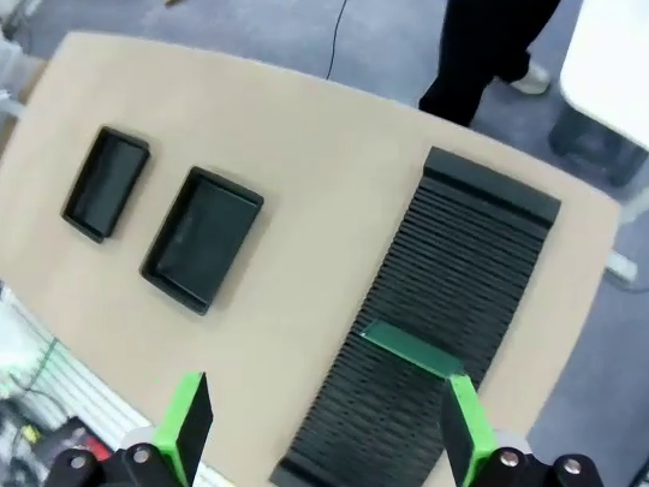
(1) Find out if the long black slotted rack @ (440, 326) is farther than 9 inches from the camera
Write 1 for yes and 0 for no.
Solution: 1
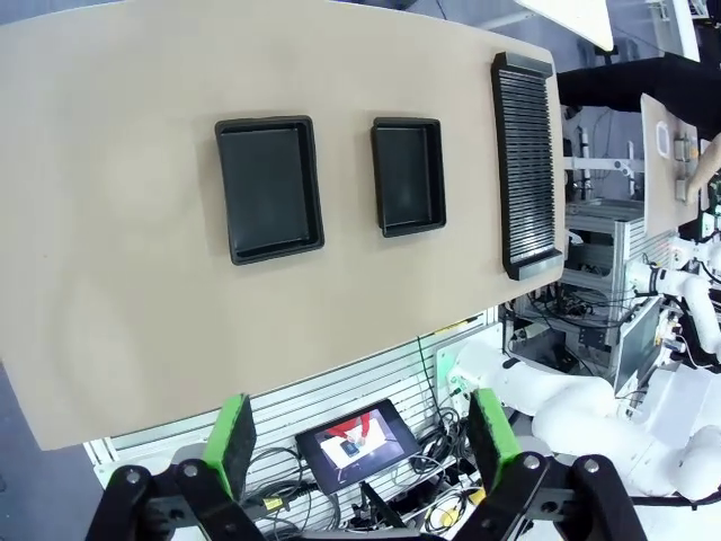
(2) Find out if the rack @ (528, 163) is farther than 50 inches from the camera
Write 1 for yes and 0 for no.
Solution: 0
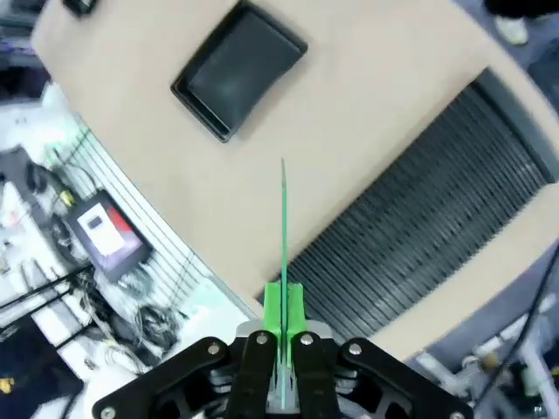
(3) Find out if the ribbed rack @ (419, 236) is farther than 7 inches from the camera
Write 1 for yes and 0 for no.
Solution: 1
